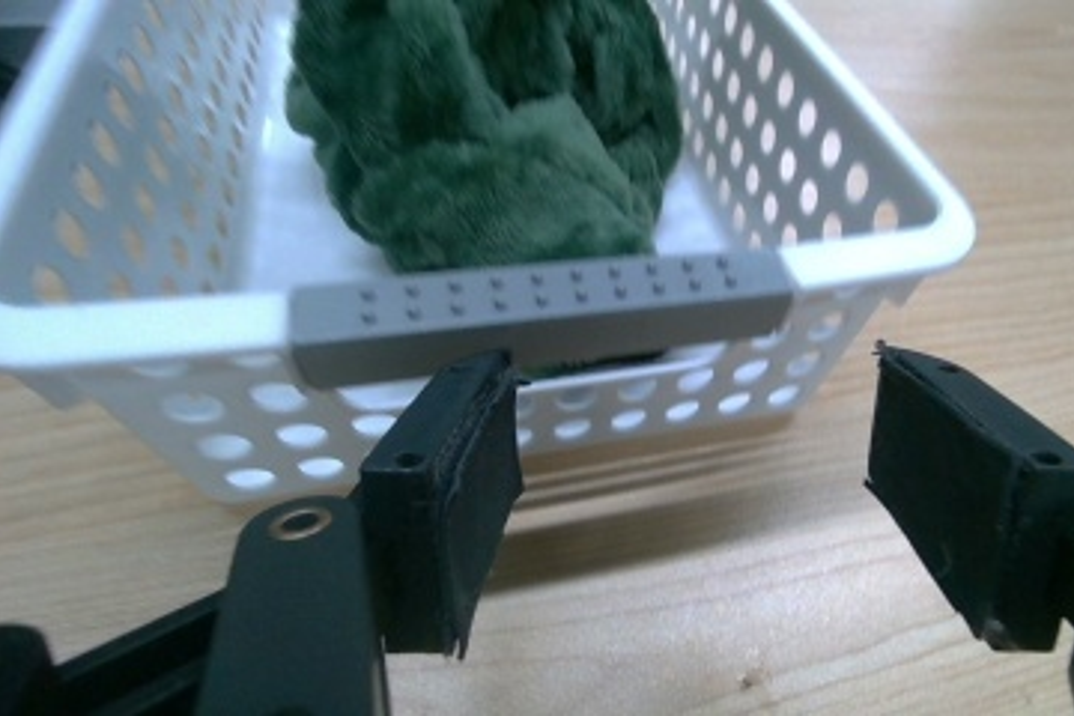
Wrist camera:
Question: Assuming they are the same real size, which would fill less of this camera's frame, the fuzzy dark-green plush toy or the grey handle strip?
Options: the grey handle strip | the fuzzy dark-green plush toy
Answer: the fuzzy dark-green plush toy

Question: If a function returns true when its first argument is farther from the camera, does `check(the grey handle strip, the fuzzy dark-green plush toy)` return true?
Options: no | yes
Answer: no

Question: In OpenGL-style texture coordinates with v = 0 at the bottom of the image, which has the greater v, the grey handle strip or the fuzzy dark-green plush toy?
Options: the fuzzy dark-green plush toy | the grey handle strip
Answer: the fuzzy dark-green plush toy

